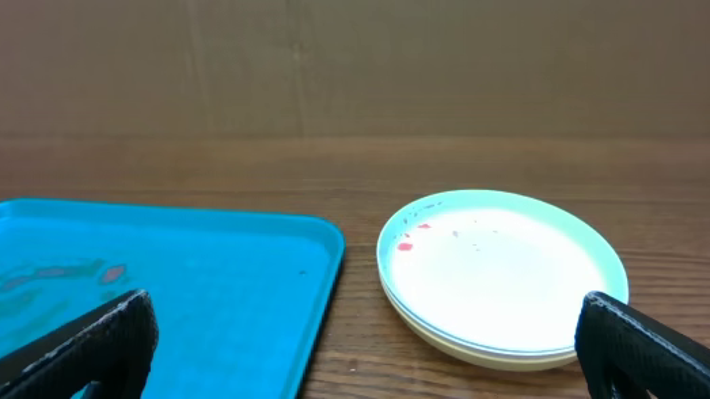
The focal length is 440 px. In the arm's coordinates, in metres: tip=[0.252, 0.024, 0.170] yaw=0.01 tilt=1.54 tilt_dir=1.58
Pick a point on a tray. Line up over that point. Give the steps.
Tray: at (37, 257)
Spot straight below the gripper: below the picture
Error right in the picture ~ -0.321 m
Error up in the picture ~ 0.254 m
Picture right, in the arm's axes = (cos(yaw), sin(yaw)) = (cos(0.01), sin(0.01)) = (1.000, 0.010)
Picture up, in the arm's axes = (-sin(yaw), cos(yaw)) = (-0.010, 1.000)
Move = error right * picture right + error up * picture up = -0.321 * (1.000, 0.010) + 0.254 * (-0.010, 1.000) = (-0.324, 0.251) m
New position = tip + move = (0.252, 0.024) + (-0.324, 0.251) = (-0.072, 0.275) m
Distance to move = sqrt((-0.324)**2 + 0.251**2) = 0.410 m
Lined up before moving (within 0.02 m)? 0.410 >= 0.02, so no
